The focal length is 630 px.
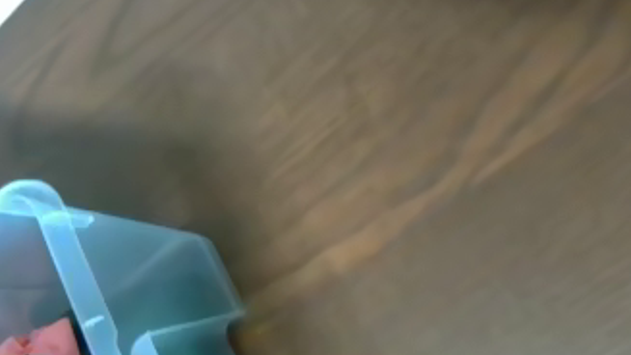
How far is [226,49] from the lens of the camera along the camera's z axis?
1.415ft

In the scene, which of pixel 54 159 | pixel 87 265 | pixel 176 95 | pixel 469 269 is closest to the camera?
pixel 87 265

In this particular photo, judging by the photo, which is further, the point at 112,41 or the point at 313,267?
the point at 112,41

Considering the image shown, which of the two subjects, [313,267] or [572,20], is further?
[313,267]

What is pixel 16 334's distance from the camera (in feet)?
1.32

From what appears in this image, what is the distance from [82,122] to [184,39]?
0.11 meters

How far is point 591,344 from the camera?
300mm

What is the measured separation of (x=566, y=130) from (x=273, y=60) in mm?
191

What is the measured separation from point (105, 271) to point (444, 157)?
18.6 centimetres

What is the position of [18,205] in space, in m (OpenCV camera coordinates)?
(-0.139, 0.013, 0.308)

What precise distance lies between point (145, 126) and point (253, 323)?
16.4cm

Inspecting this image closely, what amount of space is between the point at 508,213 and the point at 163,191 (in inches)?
9.42

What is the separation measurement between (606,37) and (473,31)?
0.236ft

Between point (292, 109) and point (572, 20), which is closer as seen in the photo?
point (572, 20)

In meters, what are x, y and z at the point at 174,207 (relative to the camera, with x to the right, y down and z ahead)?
(-0.095, 0.021, 0.439)

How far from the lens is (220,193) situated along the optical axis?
421mm

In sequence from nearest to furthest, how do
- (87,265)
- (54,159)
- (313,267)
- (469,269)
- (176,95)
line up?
(87,265) → (469,269) → (313,267) → (176,95) → (54,159)

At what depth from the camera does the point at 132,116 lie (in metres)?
0.47

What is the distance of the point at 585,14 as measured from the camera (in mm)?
318

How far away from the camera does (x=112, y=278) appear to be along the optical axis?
0.32 meters

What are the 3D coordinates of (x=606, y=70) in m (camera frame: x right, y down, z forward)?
(0.150, -0.055, 0.310)

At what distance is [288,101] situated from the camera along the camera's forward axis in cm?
40.3

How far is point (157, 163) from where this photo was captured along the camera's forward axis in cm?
45.0
